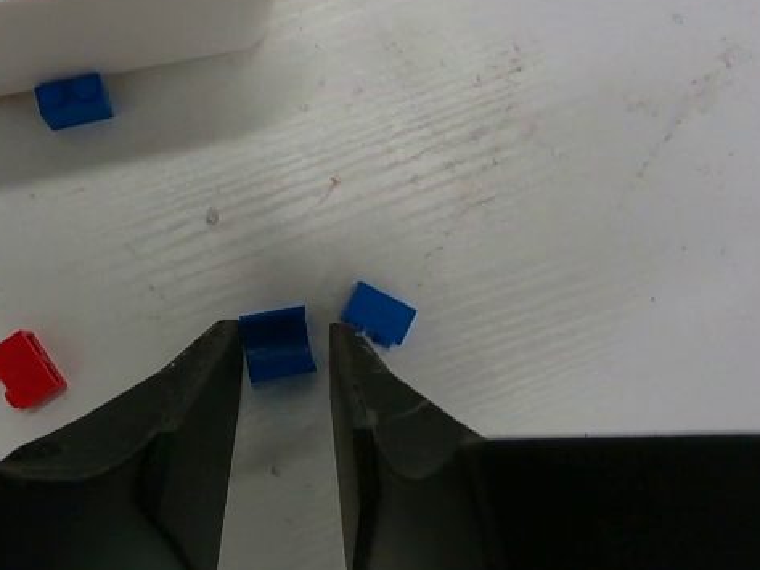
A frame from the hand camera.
Can you estimate how wide the tiny blue lego at [74, 101] actually is? A rough figure will do.
Answer: 1 cm.
